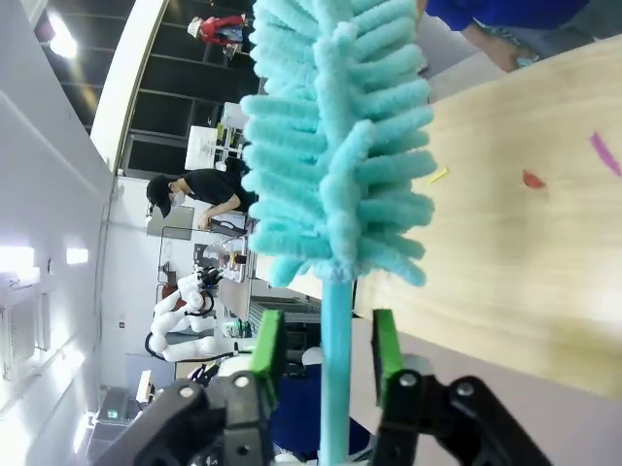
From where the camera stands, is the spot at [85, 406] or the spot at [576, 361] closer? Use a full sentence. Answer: Checking the spot at [85, 406] against the spot at [576, 361], the one with less depth is the spot at [576, 361].
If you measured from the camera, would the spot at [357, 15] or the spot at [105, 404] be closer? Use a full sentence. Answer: Of the spot at [105, 404] and the spot at [357, 15], the one nearer the lens is the spot at [357, 15].
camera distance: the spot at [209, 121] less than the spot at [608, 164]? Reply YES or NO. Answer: NO.
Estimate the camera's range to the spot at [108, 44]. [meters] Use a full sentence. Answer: The range from the camera to the spot at [108, 44] is 3.48 m.
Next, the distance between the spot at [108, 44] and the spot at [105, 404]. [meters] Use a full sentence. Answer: Between the spot at [108, 44] and the spot at [105, 404], the distance is 4.76 m.
